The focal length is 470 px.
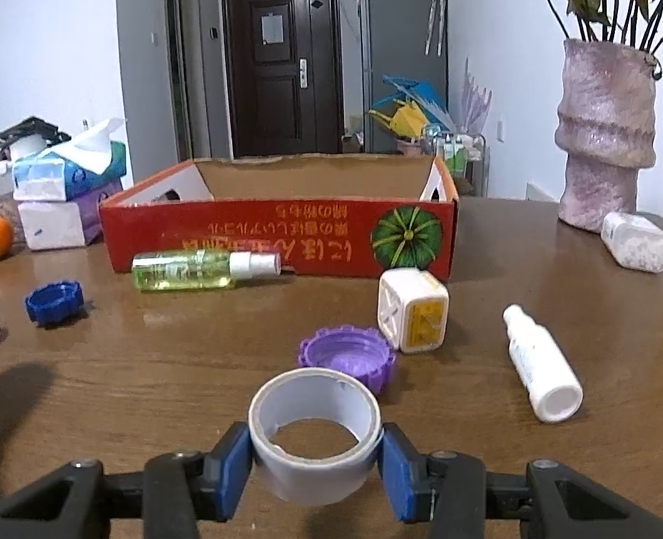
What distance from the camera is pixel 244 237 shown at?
0.40 metres

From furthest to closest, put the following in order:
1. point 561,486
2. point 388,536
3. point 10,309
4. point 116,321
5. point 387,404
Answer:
point 10,309
point 116,321
point 387,404
point 388,536
point 561,486

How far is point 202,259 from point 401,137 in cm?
250.5

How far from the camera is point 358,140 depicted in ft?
14.18

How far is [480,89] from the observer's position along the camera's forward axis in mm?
2070

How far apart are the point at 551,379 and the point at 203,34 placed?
4478mm

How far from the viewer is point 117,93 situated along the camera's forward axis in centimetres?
250.4

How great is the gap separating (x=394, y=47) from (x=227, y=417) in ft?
9.88

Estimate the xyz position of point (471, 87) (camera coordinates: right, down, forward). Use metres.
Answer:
(0.724, -0.958, 2.216)

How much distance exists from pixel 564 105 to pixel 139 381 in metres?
0.55

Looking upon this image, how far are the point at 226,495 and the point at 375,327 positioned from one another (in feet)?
0.80

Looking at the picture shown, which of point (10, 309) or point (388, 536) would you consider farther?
point (10, 309)

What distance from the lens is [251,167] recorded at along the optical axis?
60.4 centimetres

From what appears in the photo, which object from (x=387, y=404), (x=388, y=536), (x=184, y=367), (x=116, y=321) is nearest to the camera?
(x=388, y=536)

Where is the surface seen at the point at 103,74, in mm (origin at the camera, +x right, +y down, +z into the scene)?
(-1373, -1240, 2448)

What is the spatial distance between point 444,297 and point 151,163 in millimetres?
3122

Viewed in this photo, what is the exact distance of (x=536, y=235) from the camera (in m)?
0.51

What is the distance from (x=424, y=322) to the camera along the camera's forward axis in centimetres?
28.5

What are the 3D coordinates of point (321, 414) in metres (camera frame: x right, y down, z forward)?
(-0.003, 0.049, 0.154)

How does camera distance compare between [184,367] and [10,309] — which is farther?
[10,309]

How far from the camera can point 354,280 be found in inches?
15.54

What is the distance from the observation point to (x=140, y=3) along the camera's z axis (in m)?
2.60
